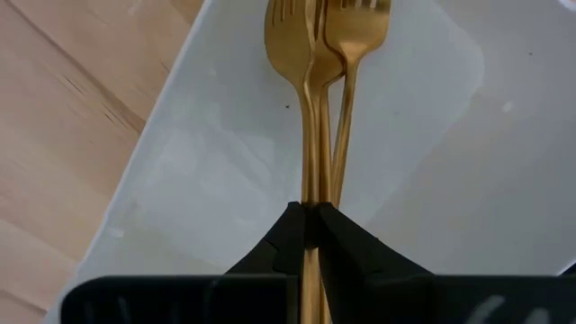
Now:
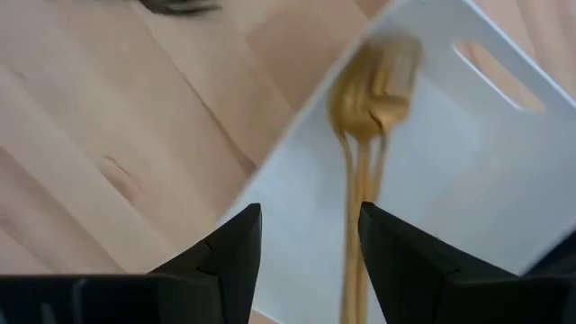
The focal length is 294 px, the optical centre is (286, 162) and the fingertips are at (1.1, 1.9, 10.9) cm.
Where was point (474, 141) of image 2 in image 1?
[475, 81]
